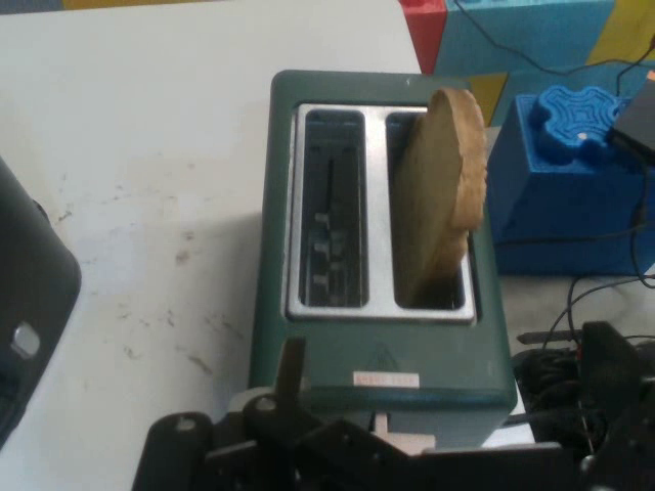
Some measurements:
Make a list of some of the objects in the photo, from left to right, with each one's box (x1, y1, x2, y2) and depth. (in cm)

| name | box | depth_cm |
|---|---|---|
| green toaster | [250, 71, 517, 448] | 28.7 |
| bread slice | [391, 88, 486, 307] | 31.7 |
| blue plastic block | [435, 0, 614, 77] | 108.9 |
| blue plastic block | [487, 86, 655, 275] | 86.3 |
| blue plastic block | [490, 63, 651, 126] | 118.6 |

